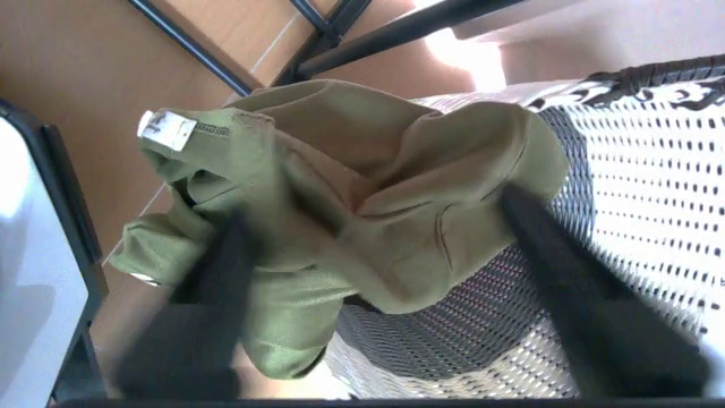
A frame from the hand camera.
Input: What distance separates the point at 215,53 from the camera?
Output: about 54.3 centimeters
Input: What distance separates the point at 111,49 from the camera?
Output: about 47.9 centimeters
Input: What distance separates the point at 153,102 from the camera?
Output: about 52.9 centimeters
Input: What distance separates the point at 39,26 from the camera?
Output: about 44.7 centimeters
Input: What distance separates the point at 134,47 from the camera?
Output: about 48.8 centimeters
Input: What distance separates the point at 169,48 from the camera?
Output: about 50.9 centimeters
